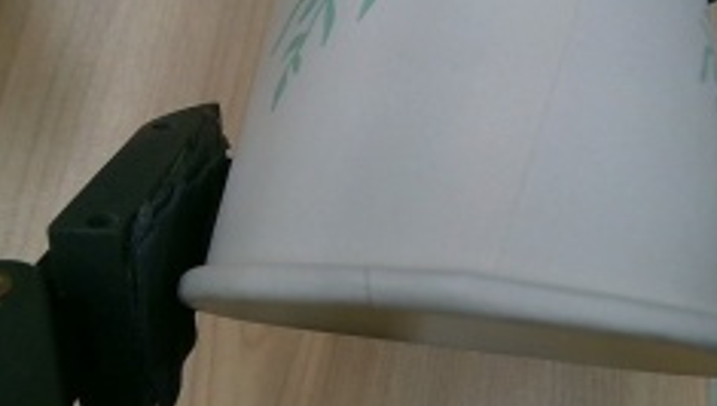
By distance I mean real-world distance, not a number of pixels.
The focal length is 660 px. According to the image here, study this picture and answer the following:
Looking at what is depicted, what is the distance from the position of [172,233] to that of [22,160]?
11.2cm

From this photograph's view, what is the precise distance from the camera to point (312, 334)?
17.3cm

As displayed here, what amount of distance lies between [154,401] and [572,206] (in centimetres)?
5.1

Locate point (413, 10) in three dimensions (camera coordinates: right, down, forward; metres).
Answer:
(0.005, -0.019, 0.062)

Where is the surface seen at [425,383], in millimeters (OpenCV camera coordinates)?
(17, 46, 176)

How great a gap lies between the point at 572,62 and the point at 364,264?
26 millimetres

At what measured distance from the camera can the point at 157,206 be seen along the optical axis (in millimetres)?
73

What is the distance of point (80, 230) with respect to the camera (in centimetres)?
6.7

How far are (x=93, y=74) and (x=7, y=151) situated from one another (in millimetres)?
28

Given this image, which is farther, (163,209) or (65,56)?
(65,56)

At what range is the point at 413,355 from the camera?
0.176 meters

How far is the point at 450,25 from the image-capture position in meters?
0.061

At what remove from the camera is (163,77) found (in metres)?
0.176

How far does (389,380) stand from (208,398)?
0.147ft

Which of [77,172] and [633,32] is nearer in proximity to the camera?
[633,32]

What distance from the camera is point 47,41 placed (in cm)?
17.2

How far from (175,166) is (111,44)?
0.112m

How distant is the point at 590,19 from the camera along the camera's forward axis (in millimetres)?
61

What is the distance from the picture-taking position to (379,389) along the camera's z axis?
0.569 feet

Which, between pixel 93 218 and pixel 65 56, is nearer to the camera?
pixel 93 218

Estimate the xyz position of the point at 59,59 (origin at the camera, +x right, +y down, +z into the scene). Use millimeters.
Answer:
(-78, -38, 172)
